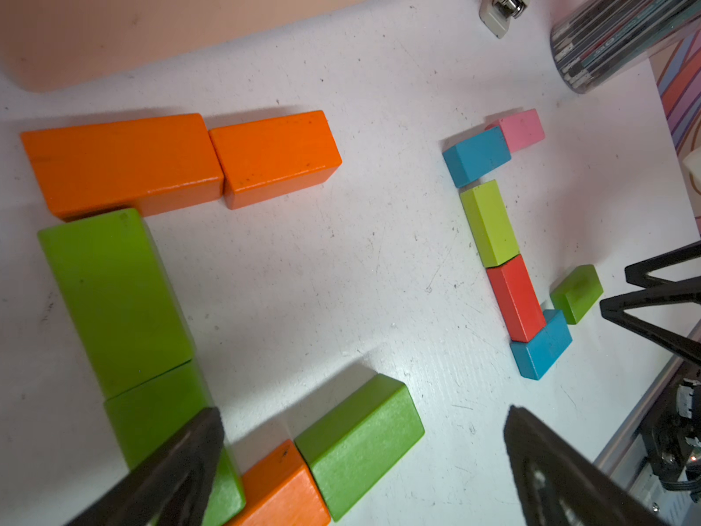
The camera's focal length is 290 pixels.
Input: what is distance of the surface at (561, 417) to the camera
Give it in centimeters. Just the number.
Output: 25.3
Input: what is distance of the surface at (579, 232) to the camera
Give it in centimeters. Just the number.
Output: 29.5
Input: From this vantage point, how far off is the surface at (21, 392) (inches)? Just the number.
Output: 4.6
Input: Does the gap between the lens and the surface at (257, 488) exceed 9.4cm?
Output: Yep.
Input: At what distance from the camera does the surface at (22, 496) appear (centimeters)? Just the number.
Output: 11.4
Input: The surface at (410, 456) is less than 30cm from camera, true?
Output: Yep.
